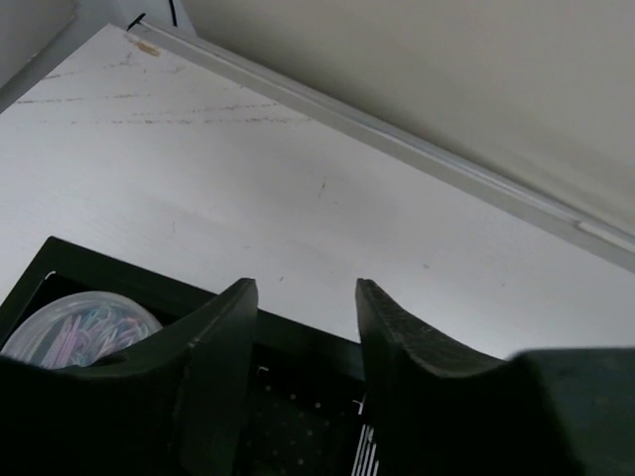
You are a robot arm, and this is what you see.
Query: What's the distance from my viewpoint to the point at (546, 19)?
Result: approximately 255 mm
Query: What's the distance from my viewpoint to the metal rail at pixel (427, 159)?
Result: approximately 382 mm
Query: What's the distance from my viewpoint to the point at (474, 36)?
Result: approximately 290 mm
